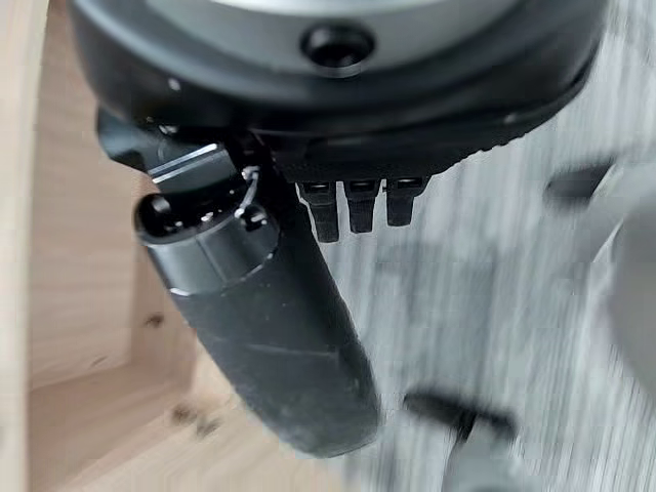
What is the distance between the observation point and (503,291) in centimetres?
57.5

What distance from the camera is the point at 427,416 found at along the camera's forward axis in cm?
60.8

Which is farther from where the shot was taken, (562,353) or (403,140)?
(562,353)

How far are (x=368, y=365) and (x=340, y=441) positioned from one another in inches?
0.94

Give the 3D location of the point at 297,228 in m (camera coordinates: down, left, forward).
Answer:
(-0.007, 0.007, 0.074)

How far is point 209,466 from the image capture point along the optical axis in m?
0.520

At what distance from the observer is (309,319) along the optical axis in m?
0.077

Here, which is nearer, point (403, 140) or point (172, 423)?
point (403, 140)

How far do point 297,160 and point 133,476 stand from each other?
0.590 m

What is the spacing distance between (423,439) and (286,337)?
0.679 m

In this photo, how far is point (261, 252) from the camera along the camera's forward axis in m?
0.066

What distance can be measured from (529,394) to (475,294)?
0.640 ft

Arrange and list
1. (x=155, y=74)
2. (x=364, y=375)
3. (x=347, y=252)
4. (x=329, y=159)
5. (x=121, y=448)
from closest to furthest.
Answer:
(x=155, y=74)
(x=329, y=159)
(x=364, y=375)
(x=121, y=448)
(x=347, y=252)

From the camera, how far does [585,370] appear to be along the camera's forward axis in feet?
1.744

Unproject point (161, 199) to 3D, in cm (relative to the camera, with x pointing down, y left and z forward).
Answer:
(-1.2, 3.6, 6.8)

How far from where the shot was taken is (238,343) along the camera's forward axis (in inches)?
2.91

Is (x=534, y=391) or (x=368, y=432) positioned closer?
(x=368, y=432)

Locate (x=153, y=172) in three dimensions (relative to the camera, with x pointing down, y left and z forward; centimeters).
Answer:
(-1.7, 3.5, 6.2)

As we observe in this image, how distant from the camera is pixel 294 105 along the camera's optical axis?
0.050 meters

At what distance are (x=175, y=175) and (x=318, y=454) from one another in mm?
89

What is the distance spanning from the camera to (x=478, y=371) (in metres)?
0.590

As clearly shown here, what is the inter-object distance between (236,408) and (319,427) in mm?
682

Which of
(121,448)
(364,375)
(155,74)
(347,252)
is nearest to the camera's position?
(155,74)
